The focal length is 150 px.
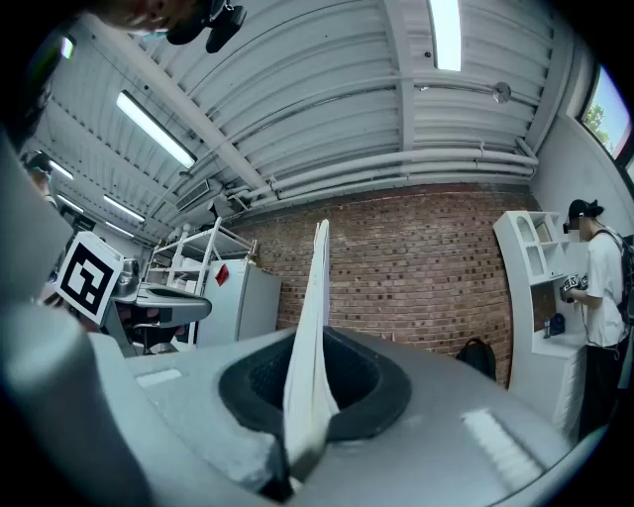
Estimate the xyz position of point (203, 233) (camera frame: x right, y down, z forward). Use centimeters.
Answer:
(-127.1, -23.1, 144.5)

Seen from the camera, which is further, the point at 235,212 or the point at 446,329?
the point at 235,212

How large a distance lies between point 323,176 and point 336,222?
544 mm

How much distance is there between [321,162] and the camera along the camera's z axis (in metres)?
1.715

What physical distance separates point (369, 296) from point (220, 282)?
1.291 meters

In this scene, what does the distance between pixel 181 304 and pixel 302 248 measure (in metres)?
1.556

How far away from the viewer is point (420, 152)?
106.4 centimetres

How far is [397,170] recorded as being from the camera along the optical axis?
4.240 feet

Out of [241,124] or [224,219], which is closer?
[241,124]

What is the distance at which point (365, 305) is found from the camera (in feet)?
4.086

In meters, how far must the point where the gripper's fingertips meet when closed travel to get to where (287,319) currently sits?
1.513

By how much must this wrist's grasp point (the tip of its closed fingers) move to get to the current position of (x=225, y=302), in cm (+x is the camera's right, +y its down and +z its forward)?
(-71.4, 33.4, 94.0)

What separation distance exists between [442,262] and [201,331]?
221.8cm

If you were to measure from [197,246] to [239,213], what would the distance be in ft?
2.584

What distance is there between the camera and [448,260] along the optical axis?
1090 mm

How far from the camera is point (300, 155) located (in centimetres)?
164.1

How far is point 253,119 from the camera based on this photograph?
1.181 meters

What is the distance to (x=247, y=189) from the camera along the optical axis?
190.0 cm

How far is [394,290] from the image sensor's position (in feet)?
3.921

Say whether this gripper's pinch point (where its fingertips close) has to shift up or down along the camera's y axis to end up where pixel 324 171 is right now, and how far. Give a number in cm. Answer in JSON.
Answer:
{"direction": "up", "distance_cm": 88.7}

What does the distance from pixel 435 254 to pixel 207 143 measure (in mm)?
2588

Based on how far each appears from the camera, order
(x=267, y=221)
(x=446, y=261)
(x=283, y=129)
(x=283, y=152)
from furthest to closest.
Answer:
1. (x=267, y=221)
2. (x=283, y=152)
3. (x=283, y=129)
4. (x=446, y=261)

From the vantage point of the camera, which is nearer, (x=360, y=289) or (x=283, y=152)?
(x=360, y=289)

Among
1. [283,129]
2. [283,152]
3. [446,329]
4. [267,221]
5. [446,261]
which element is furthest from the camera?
[267,221]

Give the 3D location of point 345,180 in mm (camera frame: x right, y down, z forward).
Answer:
(306, -780, 1491)

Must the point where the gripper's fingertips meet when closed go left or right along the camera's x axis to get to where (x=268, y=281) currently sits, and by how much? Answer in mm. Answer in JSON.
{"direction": "left", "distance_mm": 442}

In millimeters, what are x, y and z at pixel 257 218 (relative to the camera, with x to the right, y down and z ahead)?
(-923, -548, 2199)
